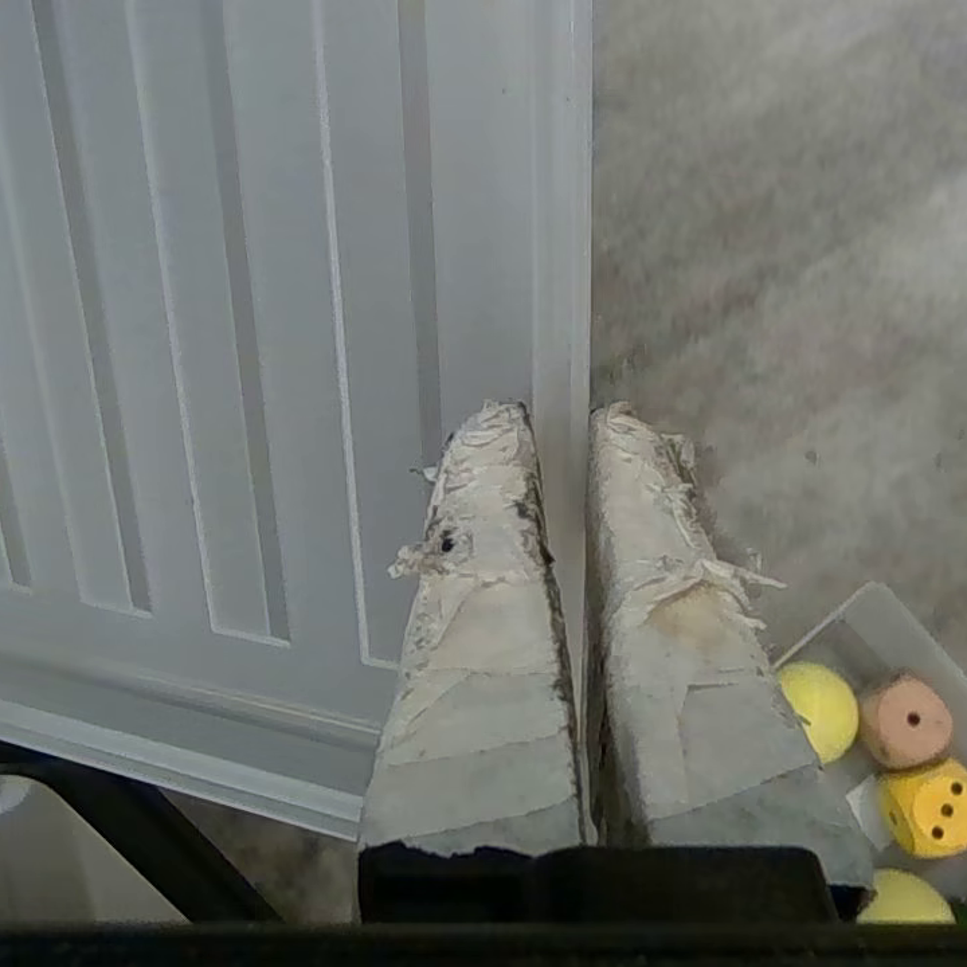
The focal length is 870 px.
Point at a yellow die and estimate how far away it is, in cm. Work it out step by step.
Pixel: (934, 807)
Edges: (922, 768), (946, 857)
Size in pixels = sqrt((946 - 922)**2 + (857 - 768)**2) = 92 px
Real size ~ 5.3 cm
Distance from the camera = focal length * real size / size in pixels = 870 * 5.3 / 92 = 50.1 cm
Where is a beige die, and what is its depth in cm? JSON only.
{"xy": [905, 720], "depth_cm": 52.9}
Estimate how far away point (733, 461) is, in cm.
62.8
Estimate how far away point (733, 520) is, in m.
0.62
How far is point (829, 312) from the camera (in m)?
0.65
